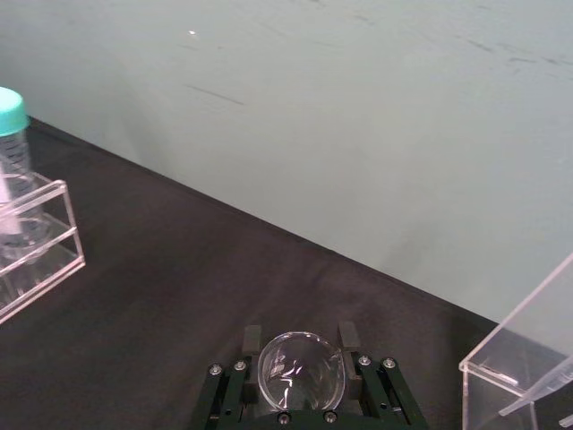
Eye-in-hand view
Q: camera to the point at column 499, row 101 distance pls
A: 428 mm
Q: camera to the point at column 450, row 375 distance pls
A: 248 mm
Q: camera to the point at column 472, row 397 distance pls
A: 236 mm
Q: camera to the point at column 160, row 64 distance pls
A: 606 mm
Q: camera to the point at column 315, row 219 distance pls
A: 663 mm
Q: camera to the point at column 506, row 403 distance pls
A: 234 mm
